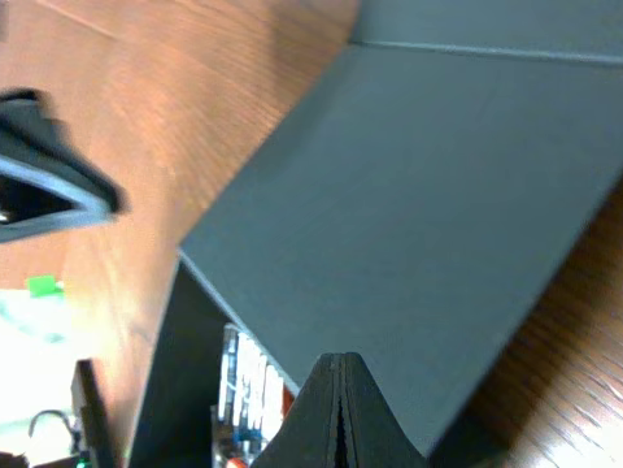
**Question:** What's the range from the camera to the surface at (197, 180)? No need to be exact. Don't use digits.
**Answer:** forty-six centimetres

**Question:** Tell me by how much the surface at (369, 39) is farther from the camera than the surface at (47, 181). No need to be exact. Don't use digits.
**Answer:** five centimetres

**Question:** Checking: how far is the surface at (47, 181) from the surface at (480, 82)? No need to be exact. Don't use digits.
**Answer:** twenty-two centimetres

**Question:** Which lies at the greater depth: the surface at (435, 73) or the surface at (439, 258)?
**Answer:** the surface at (435, 73)

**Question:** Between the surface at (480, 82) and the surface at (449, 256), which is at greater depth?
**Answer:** the surface at (480, 82)

